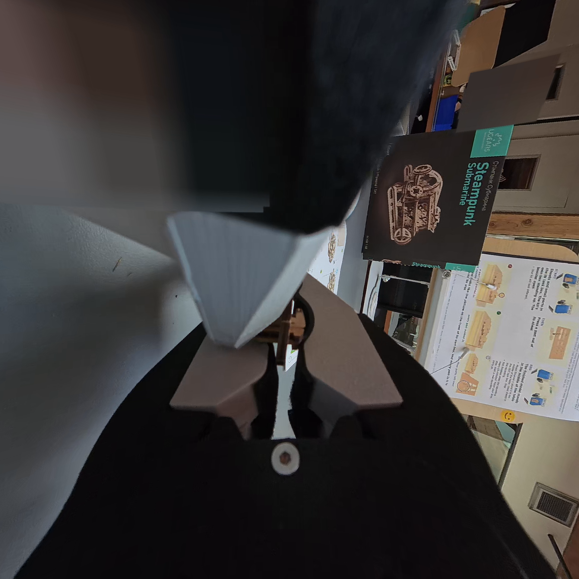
(1) checking depth order, point [289, 414] or point [49, 363] nearer the camera?
Solution: Point [49, 363] sits closer.
(2) Give me the range from the camera to point [242, 399].
Solution: It's about 2.6 inches away.
(3) Roughly how much farther back than point [160, 256] is point [533, 299]?
Solution: My estimate is 12.7 inches.
(4) Of point [86, 350] and point [529, 218], which sits deeper in the scene?
Solution: My answer is point [529, 218].
(5) Point [160, 256] is how far from point [533, 299]?
Solution: approx 23.4 inches
